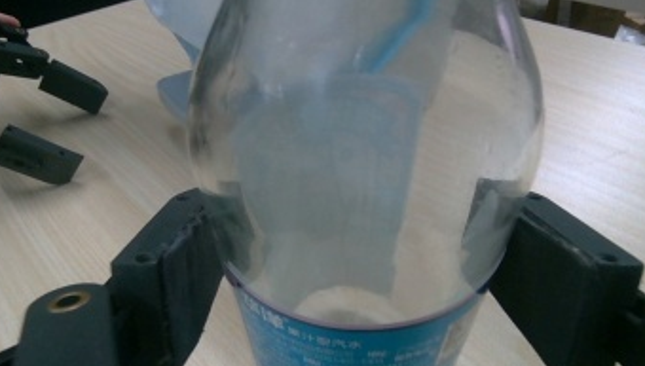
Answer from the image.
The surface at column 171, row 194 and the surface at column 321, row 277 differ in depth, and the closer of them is the surface at column 321, row 277.
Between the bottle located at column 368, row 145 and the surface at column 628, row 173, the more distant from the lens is the surface at column 628, row 173.
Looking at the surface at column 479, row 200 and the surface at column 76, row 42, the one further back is the surface at column 76, row 42.
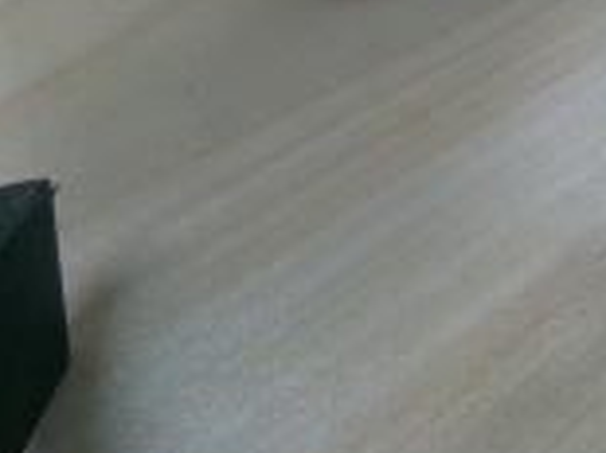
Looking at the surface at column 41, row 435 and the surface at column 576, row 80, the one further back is the surface at column 576, row 80.
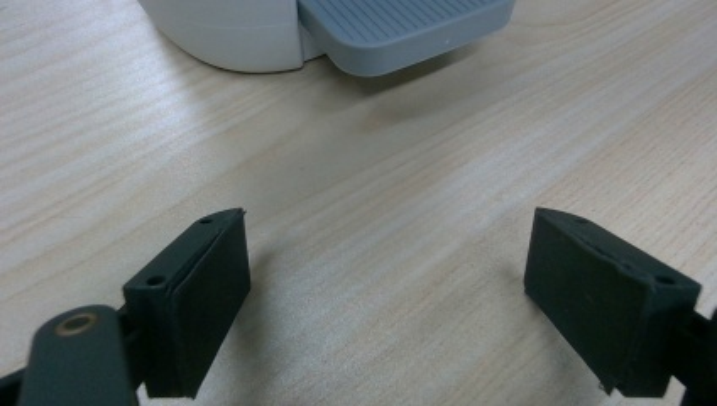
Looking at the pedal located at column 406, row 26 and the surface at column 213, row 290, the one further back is the pedal located at column 406, row 26.
